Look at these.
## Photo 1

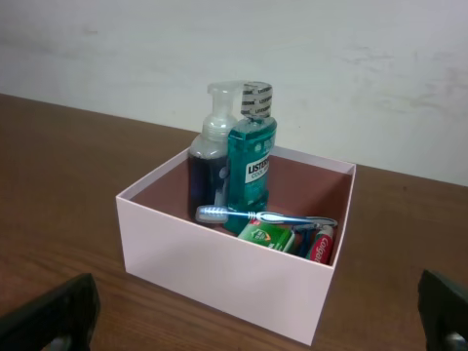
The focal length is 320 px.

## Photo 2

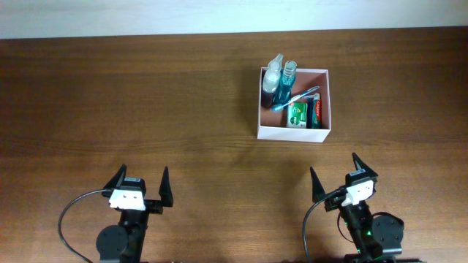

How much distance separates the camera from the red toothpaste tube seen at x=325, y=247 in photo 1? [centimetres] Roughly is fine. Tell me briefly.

35 centimetres, roughly.

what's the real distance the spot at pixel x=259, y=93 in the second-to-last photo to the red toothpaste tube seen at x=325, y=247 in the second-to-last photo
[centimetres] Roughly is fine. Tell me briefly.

Best guess: 18 centimetres.

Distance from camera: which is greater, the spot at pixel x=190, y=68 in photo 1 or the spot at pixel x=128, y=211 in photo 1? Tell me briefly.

The spot at pixel x=190, y=68 in photo 1.

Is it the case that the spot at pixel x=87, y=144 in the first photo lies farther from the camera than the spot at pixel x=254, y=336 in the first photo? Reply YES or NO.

YES

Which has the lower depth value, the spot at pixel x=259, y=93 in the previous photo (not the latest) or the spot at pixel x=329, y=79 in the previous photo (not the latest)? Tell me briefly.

The spot at pixel x=259, y=93 in the previous photo (not the latest) is in front.

